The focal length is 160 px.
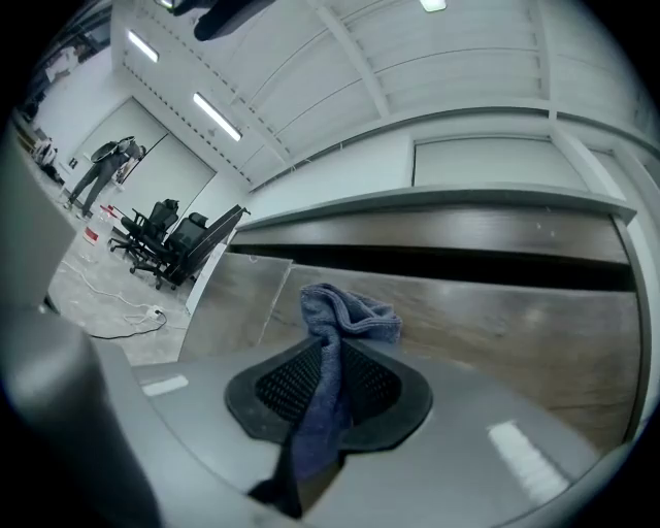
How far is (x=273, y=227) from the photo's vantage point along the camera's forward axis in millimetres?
297

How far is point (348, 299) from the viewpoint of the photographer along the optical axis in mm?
104

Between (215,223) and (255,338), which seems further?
(215,223)

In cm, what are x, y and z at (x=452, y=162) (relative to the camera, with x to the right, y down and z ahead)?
(96.8, -82.6, 95.8)

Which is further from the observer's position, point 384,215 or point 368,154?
point 368,154

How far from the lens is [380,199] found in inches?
6.34

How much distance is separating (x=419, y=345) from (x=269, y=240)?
0.28 metres

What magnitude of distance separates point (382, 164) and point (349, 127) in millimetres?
1047

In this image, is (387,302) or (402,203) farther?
(402,203)

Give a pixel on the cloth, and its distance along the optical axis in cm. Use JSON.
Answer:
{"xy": [347, 315], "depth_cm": 10.0}

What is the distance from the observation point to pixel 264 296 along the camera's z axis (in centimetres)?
20.4

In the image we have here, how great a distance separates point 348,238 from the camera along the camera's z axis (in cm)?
16.7

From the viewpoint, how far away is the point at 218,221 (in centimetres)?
212.6

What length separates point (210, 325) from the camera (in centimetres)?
26.0

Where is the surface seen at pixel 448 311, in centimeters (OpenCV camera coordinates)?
(7.4, 3.3, 8.5)

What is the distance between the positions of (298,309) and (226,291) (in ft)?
0.77

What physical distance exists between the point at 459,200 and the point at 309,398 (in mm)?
200

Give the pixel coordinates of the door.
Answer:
(494, 331)

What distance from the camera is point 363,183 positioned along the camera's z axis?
1.18 m
